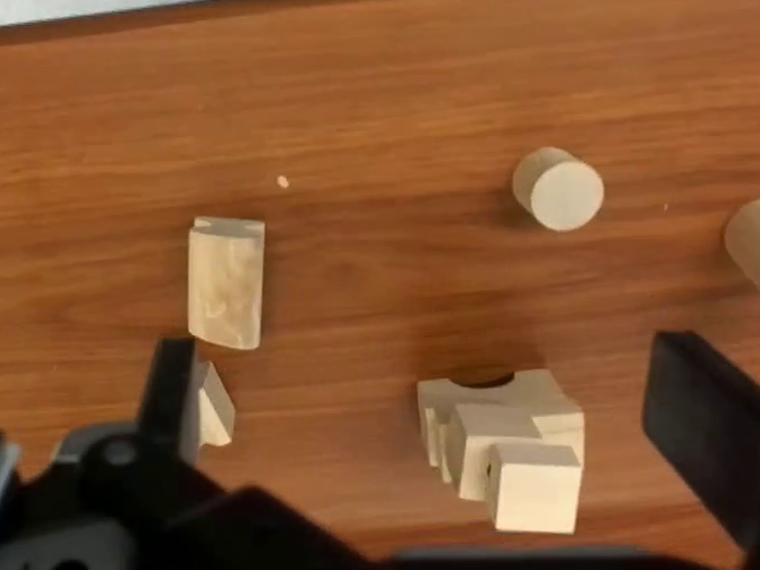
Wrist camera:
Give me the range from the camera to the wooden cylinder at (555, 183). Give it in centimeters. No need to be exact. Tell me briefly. From the lens, the wooden cylinder at (555, 183) is about 33 cm away.
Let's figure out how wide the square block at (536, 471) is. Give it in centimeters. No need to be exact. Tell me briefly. The width of the square block at (536, 471) is 3 cm.
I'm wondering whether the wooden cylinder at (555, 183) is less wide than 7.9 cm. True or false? True
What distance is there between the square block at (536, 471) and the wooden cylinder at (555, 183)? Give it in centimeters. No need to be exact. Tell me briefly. distance from the square block at (536, 471) to the wooden cylinder at (555, 183) is roughly 11 cm
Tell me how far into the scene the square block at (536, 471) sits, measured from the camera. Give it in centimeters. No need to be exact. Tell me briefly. The square block at (536, 471) appears at a camera distance of 31 cm.
